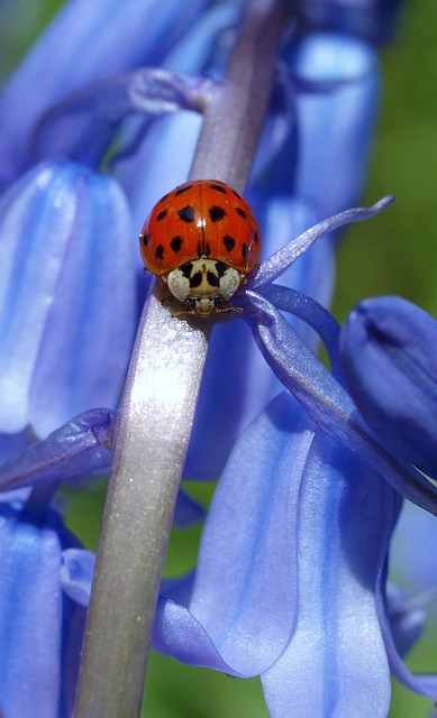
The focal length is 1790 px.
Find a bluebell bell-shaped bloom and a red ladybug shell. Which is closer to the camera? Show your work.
Bluebell bell-shaped bloom: at (333, 118), depth ≈ 10.5 cm
Red ladybug shell: at (200, 229), depth ≈ 7.8 cm
Depths: 7.8 < 10.5
Answer: red ladybug shell
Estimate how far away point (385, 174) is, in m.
0.137
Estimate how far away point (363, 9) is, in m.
0.109
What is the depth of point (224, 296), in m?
0.076
